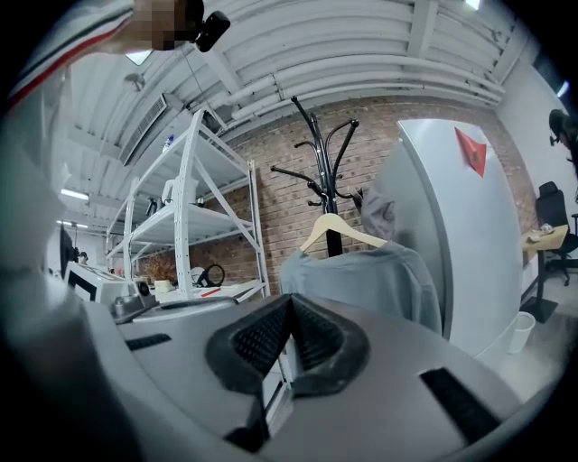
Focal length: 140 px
range to the point at (375, 160):
35.4 inches.
the point at (351, 212) depth:
36.1 inches.
the point at (263, 105) depth estimate:
38.6 inches.
the point at (387, 214)/the point at (286, 147) farther from lens:
The point at (286, 147).
the point at (241, 235) z distance from camera:
45.7 inches.
